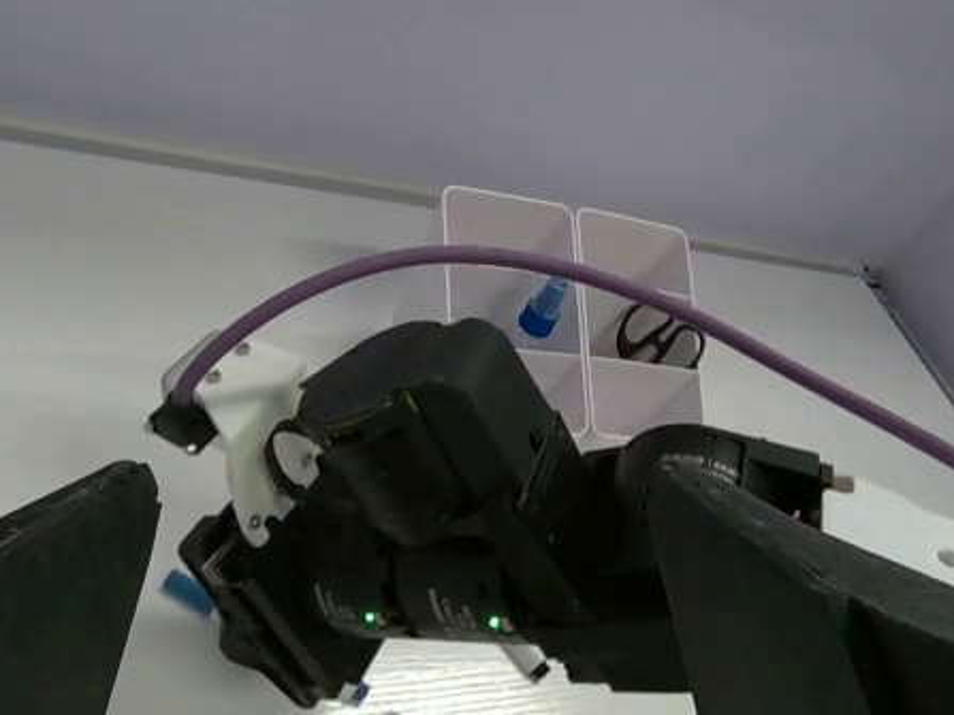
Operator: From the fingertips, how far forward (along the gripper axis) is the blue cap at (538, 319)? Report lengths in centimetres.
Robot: approximately 27.9 cm
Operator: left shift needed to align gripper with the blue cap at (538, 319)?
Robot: nope
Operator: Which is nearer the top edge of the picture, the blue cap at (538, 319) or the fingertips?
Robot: the blue cap at (538, 319)
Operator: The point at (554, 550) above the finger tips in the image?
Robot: nope
